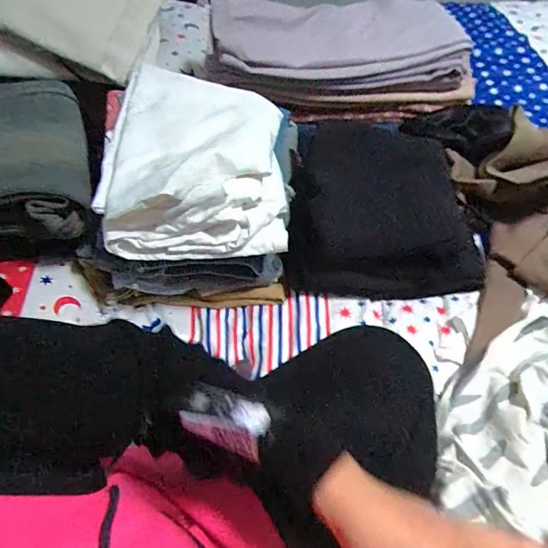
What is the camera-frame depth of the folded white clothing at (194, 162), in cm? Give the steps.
Edges: (102, 163), (290, 162)
Actual size parallel to the image plane ≈ 25.8 cm
Size in pixels = √((290 − 102)² + (163 − 162)²) = 188 px
Focal length ≈ 450 px
Depth = focal length × actual size / size in pixels = 450 × 25.8 / 188 = 61.8 cm
